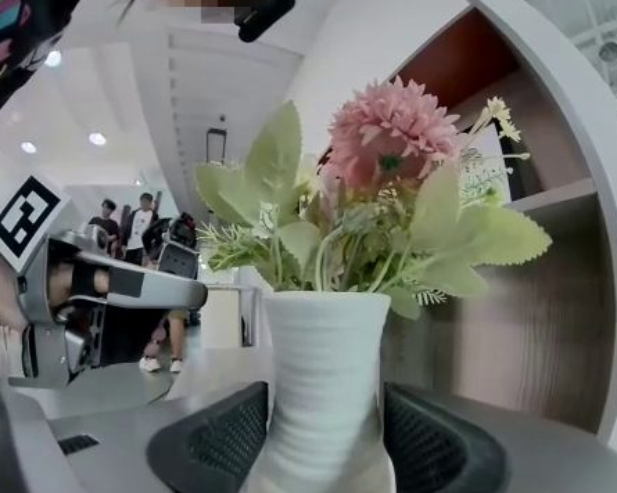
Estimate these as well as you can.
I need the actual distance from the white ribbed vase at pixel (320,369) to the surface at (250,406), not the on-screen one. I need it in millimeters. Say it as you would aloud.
Thirty-six millimetres.

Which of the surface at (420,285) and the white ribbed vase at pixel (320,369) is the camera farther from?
The surface at (420,285).

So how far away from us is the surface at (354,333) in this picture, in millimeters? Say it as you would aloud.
Eighty-five millimetres.

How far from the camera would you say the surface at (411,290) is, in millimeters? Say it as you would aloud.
One hundred nine millimetres.

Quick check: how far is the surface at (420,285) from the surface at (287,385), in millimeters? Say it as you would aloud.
Eighty-nine millimetres.

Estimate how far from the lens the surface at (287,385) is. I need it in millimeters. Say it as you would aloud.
Eighty-six millimetres.

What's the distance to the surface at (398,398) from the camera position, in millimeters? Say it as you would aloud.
Seventy-two millimetres.

